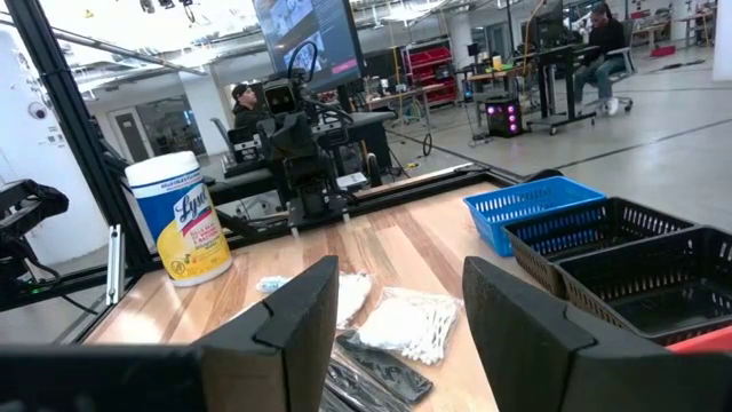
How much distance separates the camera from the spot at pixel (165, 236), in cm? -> Looks like 58.2 cm.
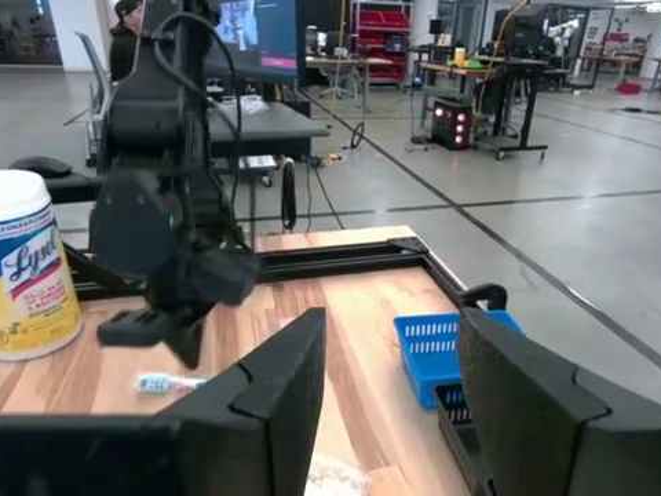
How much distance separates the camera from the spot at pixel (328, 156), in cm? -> Looks like 423.4 cm.
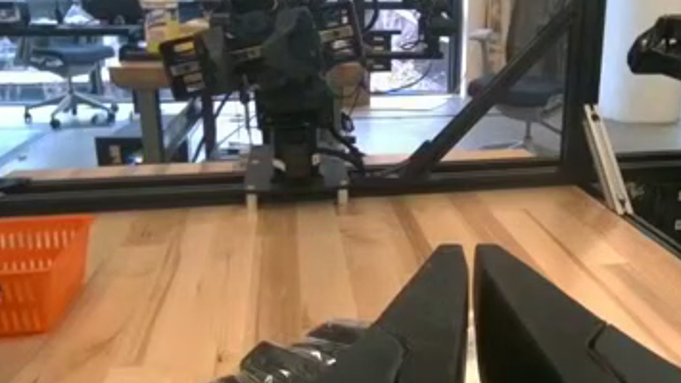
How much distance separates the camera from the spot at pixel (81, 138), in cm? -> Looks like 391.4 cm.
